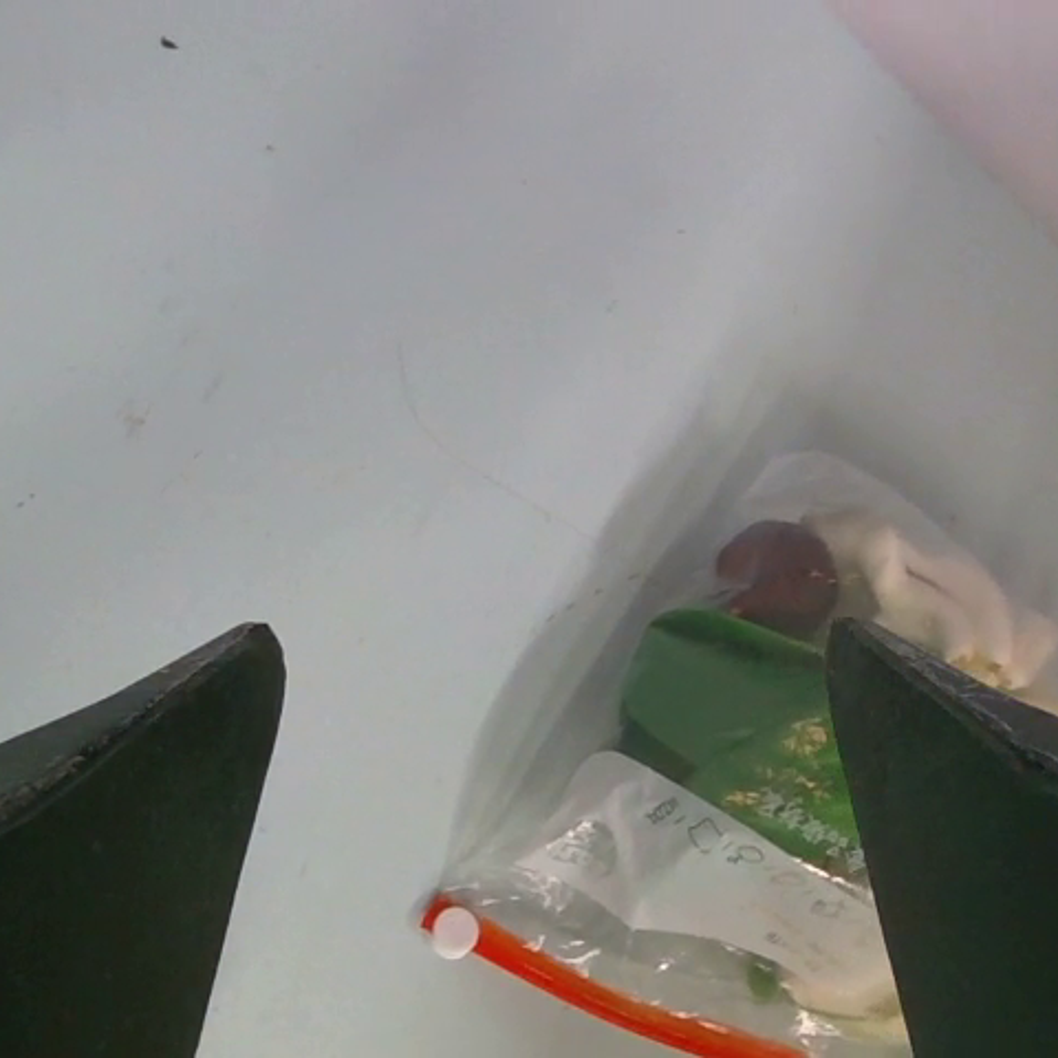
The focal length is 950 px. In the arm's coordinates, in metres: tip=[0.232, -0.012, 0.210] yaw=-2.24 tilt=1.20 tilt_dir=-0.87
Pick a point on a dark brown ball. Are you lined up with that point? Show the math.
Dark brown ball: pixel (776, 567)
Going straight down, the gripper lands at: (281, 736)
Gap right in the image ≈ 0.181 m
Gap up in the image ≈ 0.069 m
Image right, in the arm's axes = (cos(yaw), sin(yaw)) = (cos(-2.24), sin(-2.24)) = (-0.620, -0.784)
Image up, in the arm's axes = (-sin(yaw), cos(yaw)) = (0.784, -0.620)
Move = gap right × image right + gap up × image up = 0.181 × (-0.620, -0.784) + 0.069 × (0.784, -0.620) = (-0.058, -0.185) m
Target = tip + move = (0.232, -0.012) + (-0.058, -0.185) = (0.174, -0.197) m
Length of the move = √((-0.058)² + (-0.185)²) = 0.194 m
Lined up (within 0.02 m)? 0.194 ≥ 0.02, so no
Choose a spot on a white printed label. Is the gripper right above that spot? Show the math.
White printed label: pixel (646, 847)
Going straight down, the gripper lands at: (281, 736)
Gap right in the image ≈ 0.118 m
Gap up in the image ≈ -0.037 m
Image right, in the arm's axes = (cos(yaw), sin(yaw)) = (cos(-2.24), sin(-2.24)) = (-0.620, -0.784)
Image up, in the arm's axes = (-sin(yaw), cos(yaw)) = (0.784, -0.620)
Move = gap right × image right + gap up × image up = 0.118 × (-0.620, -0.784) + (-0.037) × (0.784, -0.620) = (-0.102, -0.070) m
Target = tip + move = (0.232, -0.012) + (-0.102, -0.070) = (0.130, -0.082) m
Length of the move = √((-0.102)² + (-0.070)²) = 0.124 m
Lined up (within 0.02 m)? 0.124 ≥ 0.02, so no
